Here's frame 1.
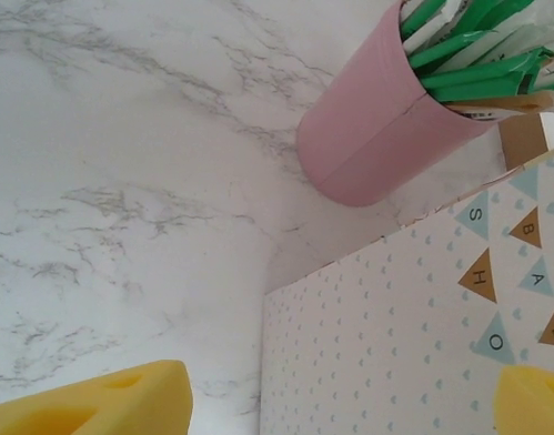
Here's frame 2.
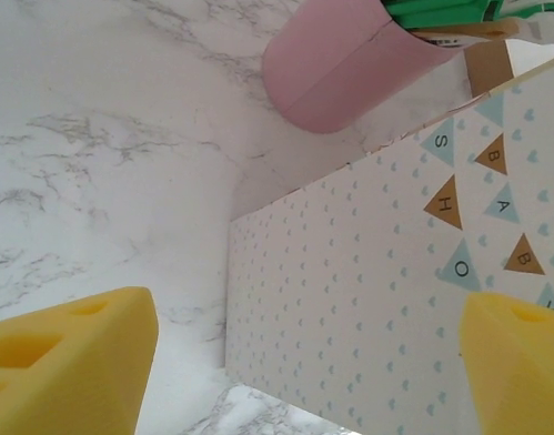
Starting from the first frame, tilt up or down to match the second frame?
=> down
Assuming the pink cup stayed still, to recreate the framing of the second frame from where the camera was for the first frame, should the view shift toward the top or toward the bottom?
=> toward the bottom
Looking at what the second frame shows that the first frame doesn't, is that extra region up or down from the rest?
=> down
